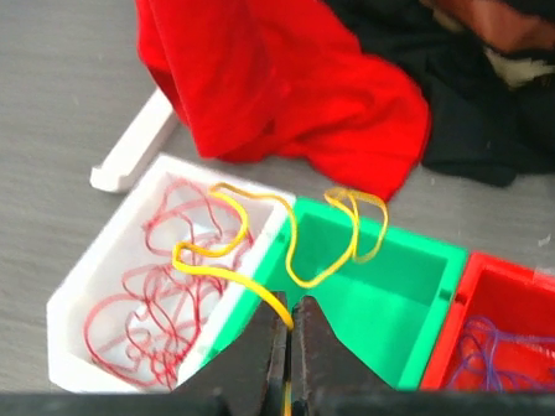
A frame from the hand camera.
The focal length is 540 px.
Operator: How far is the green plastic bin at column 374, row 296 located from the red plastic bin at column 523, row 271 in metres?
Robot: 0.120
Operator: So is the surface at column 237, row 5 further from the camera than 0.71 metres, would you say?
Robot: no
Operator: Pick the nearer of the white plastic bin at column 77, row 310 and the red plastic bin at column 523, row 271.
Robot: red plastic bin
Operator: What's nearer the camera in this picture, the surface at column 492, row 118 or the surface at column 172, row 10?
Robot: surface at column 172, row 10
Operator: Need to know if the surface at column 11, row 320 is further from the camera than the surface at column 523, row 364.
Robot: yes
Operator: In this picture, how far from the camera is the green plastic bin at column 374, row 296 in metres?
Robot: 0.402
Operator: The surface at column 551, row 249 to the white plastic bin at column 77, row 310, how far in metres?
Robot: 0.352
